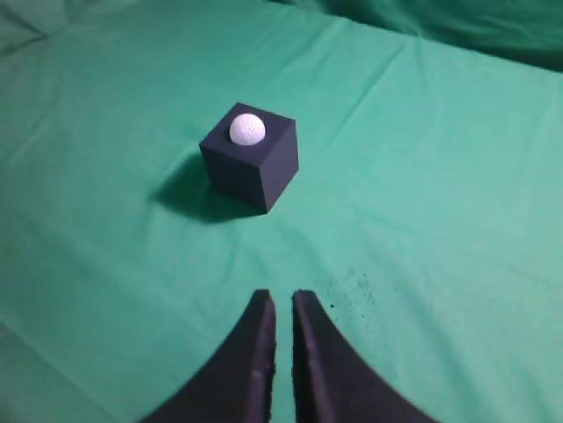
Operator: the depth at the ball at (247, 129)? Use inches. Round it.
Robot: 18
Operator: check: width of the ball at (247, 129) < 3 inches?
Robot: Yes.
Operator: distance the ball at (247, 129) and the cube at (268, 168)
Use inches. Round it.
Robot: 2
